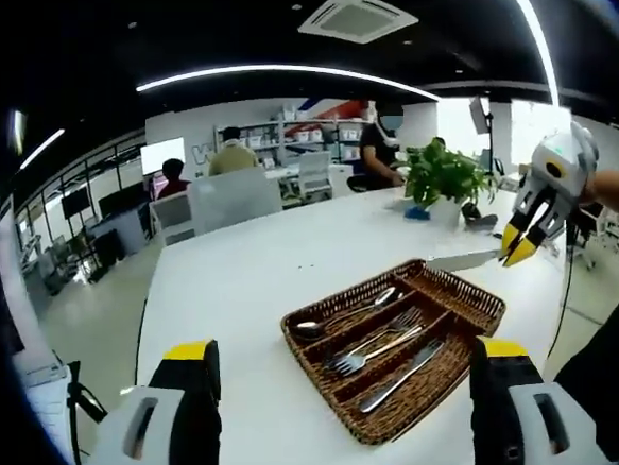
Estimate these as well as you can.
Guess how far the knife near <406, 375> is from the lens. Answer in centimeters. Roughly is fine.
26 centimeters.
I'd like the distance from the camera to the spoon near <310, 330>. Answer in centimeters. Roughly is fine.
37 centimeters.
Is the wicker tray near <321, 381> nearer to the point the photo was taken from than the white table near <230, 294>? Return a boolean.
True
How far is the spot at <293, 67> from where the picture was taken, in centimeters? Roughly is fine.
311 centimeters.
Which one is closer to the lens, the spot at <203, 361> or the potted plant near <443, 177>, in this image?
The spot at <203, 361>.
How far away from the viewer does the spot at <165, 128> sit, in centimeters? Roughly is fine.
382 centimeters.
